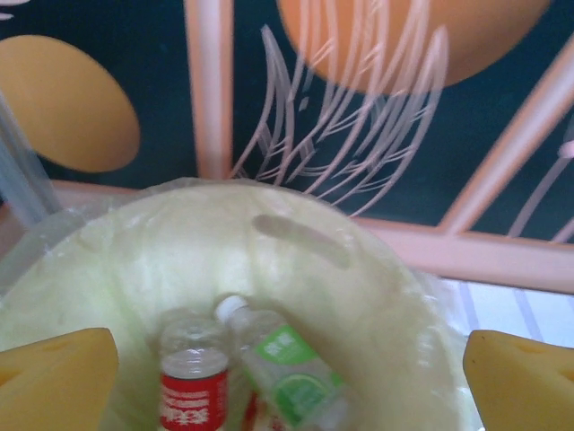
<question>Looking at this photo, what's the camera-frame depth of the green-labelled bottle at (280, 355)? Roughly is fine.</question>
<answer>31 cm</answer>
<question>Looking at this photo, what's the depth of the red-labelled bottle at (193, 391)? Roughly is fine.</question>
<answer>30 cm</answer>
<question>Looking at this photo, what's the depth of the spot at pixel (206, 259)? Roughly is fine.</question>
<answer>33 cm</answer>
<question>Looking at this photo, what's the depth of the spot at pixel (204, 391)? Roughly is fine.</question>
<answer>31 cm</answer>
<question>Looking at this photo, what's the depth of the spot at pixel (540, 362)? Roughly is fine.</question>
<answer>7 cm</answer>
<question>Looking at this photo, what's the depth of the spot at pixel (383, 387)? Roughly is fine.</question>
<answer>25 cm</answer>
